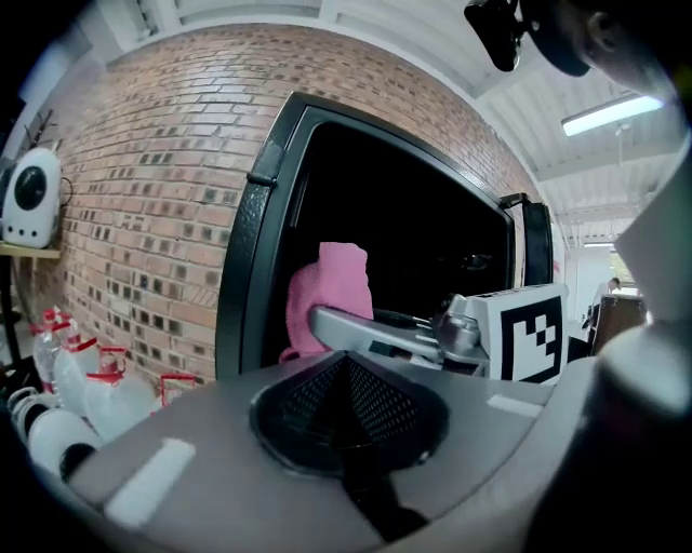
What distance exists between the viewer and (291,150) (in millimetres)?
106

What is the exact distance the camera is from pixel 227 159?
1.255ft

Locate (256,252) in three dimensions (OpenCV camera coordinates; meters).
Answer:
(-0.059, -0.013, 0.101)

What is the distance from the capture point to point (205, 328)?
1.238 ft

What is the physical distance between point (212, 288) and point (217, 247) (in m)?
0.12

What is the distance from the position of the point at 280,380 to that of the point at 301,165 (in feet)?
0.46

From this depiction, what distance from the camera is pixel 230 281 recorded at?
95 millimetres

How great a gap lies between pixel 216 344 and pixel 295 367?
0.211 feet

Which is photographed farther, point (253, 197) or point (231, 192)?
point (231, 192)

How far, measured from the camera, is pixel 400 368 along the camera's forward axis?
0.08 m

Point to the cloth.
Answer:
(331, 286)

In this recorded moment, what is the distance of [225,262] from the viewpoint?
9.5 centimetres

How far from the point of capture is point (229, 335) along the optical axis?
0.09m

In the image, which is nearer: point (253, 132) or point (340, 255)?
point (340, 255)

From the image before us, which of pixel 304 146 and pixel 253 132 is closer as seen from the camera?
pixel 304 146

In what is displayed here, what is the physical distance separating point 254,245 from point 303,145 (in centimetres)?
8.8

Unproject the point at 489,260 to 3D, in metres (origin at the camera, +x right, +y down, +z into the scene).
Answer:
(0.235, -0.018, 0.216)

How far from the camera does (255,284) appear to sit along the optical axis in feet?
0.33
